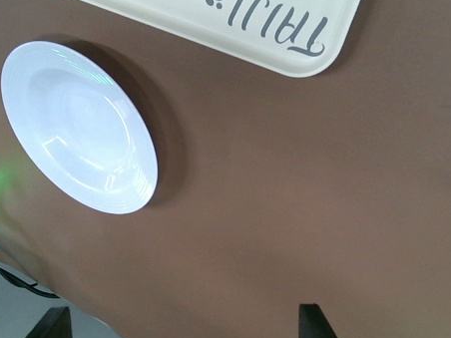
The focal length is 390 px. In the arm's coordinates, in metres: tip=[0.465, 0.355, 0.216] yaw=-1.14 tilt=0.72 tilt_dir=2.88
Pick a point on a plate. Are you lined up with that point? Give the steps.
Plate: at (81, 129)
Spot straight below the gripper: (323, 101)
Error right in the picture ≈ -0.275 m
Error up in the picture ≈ -0.094 m
Picture right, in the arm's axes = (cos(yaw), sin(yaw)) = (cos(-1.14), sin(-1.14)) = (0.418, -0.909)
Picture up, in the arm's axes = (-sin(yaw), cos(yaw)) = (0.909, 0.418)
Move = error right · picture right + error up · picture up = -0.275 · (0.418, -0.909) + (-0.094) · (0.909, 0.418) = (-0.200, 0.211) m
New position = tip + move = (0.465, 0.355) + (-0.200, 0.211) = (0.265, 0.566) m
Length of the move = √((-0.200)² + 0.211²) = 0.291 m
Lined up (within 0.02 m)? 0.291 ≥ 0.02, so no
